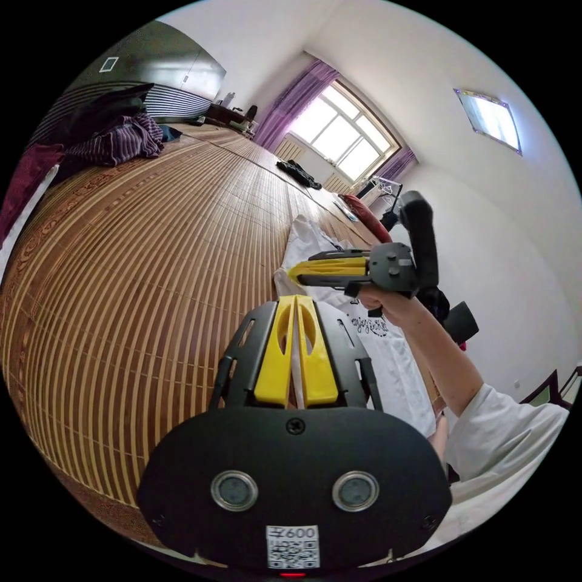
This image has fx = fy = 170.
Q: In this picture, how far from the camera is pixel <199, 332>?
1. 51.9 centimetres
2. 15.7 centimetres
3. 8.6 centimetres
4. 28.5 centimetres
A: 4. 28.5 centimetres
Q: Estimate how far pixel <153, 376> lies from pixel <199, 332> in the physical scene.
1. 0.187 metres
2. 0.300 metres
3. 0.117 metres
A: 3. 0.117 metres
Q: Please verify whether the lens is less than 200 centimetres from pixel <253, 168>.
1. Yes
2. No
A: 1. Yes
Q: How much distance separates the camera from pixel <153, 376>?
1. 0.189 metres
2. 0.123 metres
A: 1. 0.189 metres
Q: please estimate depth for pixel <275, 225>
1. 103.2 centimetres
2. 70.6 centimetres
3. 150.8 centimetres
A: 2. 70.6 centimetres
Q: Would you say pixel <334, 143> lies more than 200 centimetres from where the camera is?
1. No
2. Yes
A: 2. Yes
